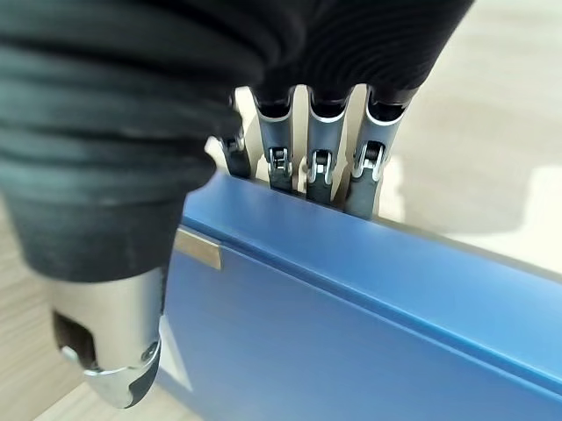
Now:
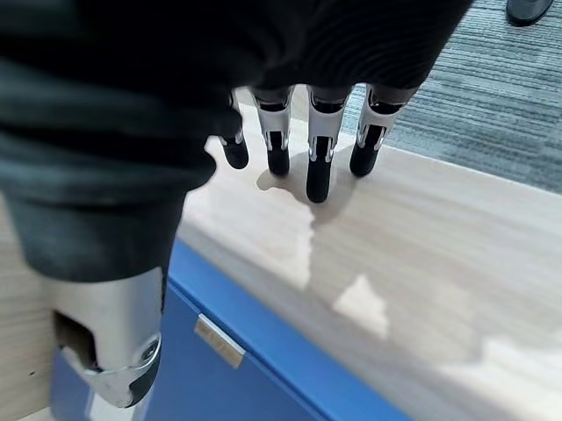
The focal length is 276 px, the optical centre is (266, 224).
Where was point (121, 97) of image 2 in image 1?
on the gripper
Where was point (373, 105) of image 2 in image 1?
on the gripper
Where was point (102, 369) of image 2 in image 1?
on the gripper
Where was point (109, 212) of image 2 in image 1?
on the gripper
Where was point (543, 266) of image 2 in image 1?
out of view
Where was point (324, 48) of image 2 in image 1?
on the gripper
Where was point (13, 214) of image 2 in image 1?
on the gripper
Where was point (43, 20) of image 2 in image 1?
on the gripper
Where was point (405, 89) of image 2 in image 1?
on the gripper
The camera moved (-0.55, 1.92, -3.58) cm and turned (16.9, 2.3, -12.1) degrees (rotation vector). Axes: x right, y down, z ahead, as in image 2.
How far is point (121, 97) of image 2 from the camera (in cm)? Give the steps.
In image 1: it moves with the camera, so can't triangulate
Depth by eye ≈ 5.2 cm
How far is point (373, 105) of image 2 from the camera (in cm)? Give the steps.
In image 1: it moves with the camera, so can't triangulate
Depth by eye ≈ 12.3 cm
